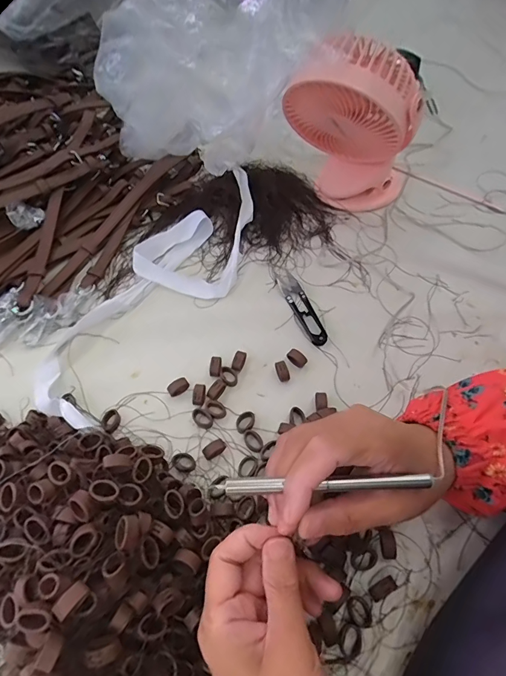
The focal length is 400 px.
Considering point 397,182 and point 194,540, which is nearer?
point 194,540

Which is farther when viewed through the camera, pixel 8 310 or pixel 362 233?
pixel 362 233

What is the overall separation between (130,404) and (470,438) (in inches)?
11.67

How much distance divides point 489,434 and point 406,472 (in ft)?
0.258

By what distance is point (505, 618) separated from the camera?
22.0 centimetres

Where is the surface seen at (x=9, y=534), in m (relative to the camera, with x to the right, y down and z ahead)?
(-0.175, 0.141, 0.286)

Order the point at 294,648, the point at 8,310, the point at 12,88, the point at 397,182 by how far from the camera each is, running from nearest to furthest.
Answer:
the point at 294,648 → the point at 8,310 → the point at 397,182 → the point at 12,88

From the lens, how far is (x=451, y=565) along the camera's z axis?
31.3cm

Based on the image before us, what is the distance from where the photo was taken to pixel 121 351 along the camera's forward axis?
42.5 cm

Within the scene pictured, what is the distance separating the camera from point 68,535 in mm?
274

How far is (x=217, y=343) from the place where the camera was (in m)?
0.424

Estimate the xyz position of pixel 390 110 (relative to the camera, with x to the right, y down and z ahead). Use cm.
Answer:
(12.9, -21.3, 37.4)

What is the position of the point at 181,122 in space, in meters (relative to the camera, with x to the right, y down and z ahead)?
(-0.080, -0.239, 0.442)

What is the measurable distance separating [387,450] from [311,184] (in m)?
0.405

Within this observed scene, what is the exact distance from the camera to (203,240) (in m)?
0.494

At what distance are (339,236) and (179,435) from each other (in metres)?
0.300

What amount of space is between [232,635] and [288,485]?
0.089 meters

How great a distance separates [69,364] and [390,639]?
0.371 metres

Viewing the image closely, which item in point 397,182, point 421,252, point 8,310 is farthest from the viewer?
point 397,182

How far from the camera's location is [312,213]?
1.649 feet

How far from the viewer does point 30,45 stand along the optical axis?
629 mm

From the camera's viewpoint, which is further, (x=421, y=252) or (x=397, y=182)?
(x=397, y=182)

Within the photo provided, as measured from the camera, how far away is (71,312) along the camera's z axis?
0.434 meters
